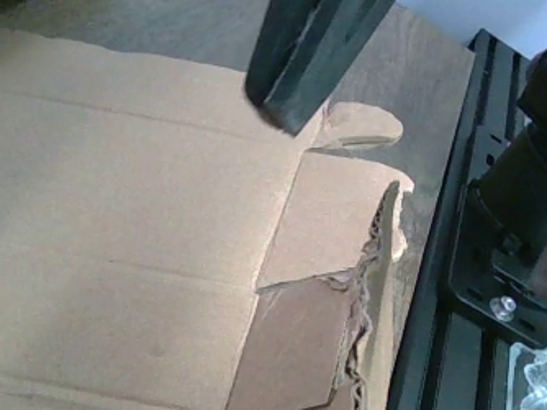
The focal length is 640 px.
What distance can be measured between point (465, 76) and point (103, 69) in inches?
13.42

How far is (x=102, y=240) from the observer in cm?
24.6

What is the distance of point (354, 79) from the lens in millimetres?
471

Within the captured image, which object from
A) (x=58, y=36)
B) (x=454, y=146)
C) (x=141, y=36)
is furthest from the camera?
(x=454, y=146)

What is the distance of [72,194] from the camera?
0.260 meters

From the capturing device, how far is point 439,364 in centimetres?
30.7

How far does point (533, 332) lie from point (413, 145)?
15.9 centimetres

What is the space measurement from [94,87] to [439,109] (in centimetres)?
27.9

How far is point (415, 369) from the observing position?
0.301 m

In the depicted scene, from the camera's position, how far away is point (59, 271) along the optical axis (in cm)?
22.9

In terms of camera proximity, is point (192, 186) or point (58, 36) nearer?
point (192, 186)

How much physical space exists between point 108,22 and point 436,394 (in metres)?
0.278

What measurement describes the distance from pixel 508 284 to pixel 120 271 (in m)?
0.224

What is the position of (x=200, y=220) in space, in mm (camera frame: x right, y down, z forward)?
(-30, 7, 273)

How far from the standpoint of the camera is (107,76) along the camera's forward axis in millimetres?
334

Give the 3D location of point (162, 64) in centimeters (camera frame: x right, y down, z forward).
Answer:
(-6.0, -7.7, 37.3)

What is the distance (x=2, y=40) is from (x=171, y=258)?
0.534 feet

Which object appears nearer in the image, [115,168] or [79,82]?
[115,168]

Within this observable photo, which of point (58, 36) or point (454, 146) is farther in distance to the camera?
point (454, 146)

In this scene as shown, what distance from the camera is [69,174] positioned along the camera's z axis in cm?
26.7

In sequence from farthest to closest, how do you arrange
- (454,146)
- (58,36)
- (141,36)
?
(454,146) > (141,36) > (58,36)

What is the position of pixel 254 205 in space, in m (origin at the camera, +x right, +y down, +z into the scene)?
(-0.008, 0.001, 0.293)

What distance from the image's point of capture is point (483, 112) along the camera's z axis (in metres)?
0.523
